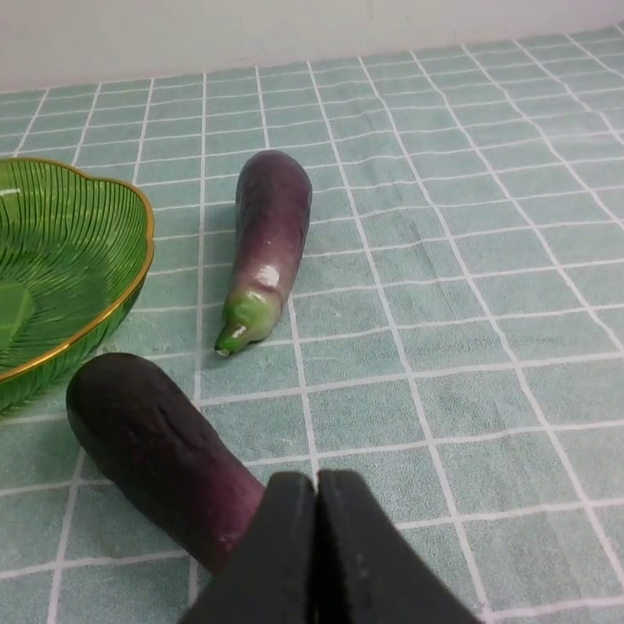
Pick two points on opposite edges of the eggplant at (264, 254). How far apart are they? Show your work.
Physical span ~ 3.4 cm
Endpoints: (235, 251), (300, 259)
Span in pixels = sqrt((300 - 235)**2 + (259 - 251)**2) = 65 px
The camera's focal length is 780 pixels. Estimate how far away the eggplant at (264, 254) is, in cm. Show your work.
Depth = focal length * physical span / span in pixels = 780 * 3.4 / 65 = 40.8 cm
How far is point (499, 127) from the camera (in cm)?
58.5
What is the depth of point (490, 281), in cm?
41.8
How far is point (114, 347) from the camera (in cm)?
39.2
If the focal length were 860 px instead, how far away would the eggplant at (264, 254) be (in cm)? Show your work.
Depth = focal length * physical span / span in pixels = 860 * 3.4 / 65 = 45.0 cm
